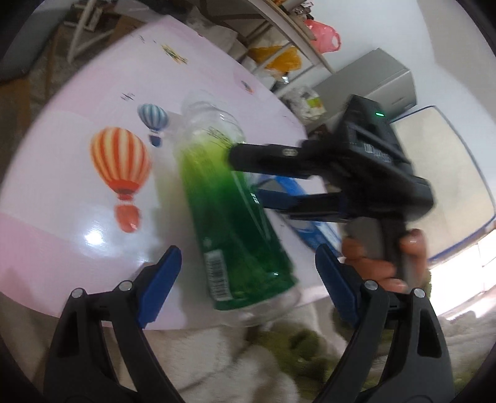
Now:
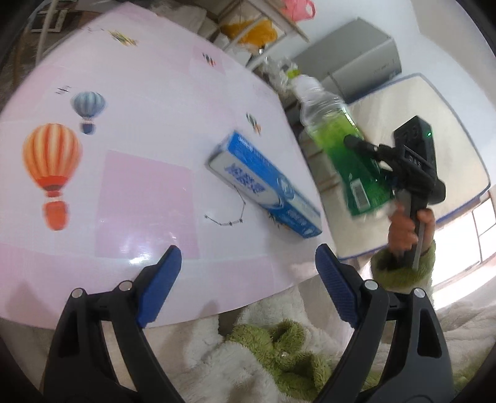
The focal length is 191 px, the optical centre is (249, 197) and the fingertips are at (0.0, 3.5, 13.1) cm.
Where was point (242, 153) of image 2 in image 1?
[285, 182]
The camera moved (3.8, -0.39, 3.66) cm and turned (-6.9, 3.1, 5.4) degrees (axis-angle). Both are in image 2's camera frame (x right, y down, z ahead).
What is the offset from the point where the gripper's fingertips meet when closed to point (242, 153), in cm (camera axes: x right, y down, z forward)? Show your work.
Same point in image 1: (285, 182)
Lens distortion: small
Corrected for the turn = (285, 182) rotated by (6.9, -3.1, -5.4) degrees = (272, 156)
Disparity in x = 272 - 242 = 30 px
Pixels from centre = 272 - 249 = 23 px
Depth = (focal length · move right - pixels from centre · move ahead) / disparity = (191 · 3.8 - 23 · 3.66) / 30 = (725.8 - 84.18) / 30 = 641.62 / 30 = 21.4 cm
Right of the camera = (x - centre x) · depth / focal length = (242 - 249) · 21.4 / 191 = -0.8 cm
Down from the camera = (y - centre y) · depth / focal length = (153 - 197) · 21.4 / 191 = -4.9 cm
Offset = (right, down, depth) - fingertips = (-0.8, -4.9, 21.4) - (0.0, 3.5, 13.1) = (-0.8, -8.4, 8.3) cm
Is that point where the fingertips would close? no
